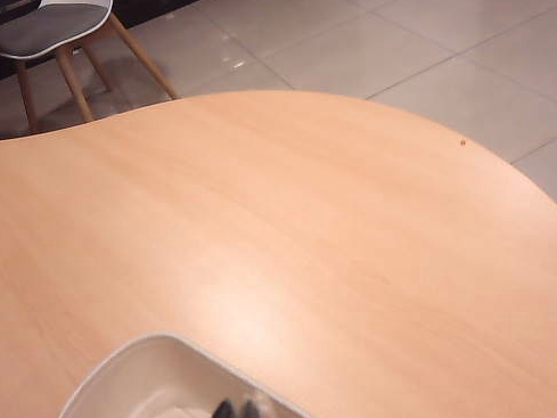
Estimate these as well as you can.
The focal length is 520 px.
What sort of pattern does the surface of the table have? A faint wood grain.
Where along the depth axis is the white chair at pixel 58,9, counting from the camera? 202 cm.
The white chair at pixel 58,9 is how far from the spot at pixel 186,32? 91 cm.
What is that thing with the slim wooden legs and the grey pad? It's a chair with a white shell.
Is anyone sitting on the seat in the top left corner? No, it's empty.
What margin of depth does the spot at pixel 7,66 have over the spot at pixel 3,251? 213 cm.
